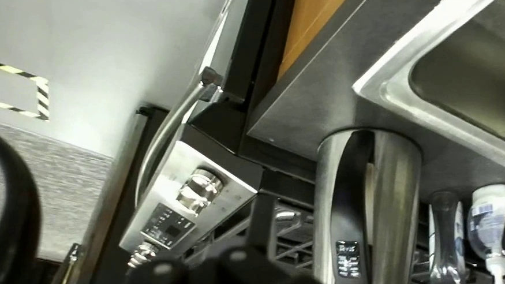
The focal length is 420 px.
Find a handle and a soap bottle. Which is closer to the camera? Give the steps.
Handle: pixel (351, 251), depth ≈ 44.6 cm
Soap bottle: pixel (445, 206), depth ≈ 71.1 cm
Comparison: 44.6 < 71.1
Closer to the camera: handle
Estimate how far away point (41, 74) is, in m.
2.149
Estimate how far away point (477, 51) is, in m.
0.566
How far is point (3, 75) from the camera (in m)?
2.213
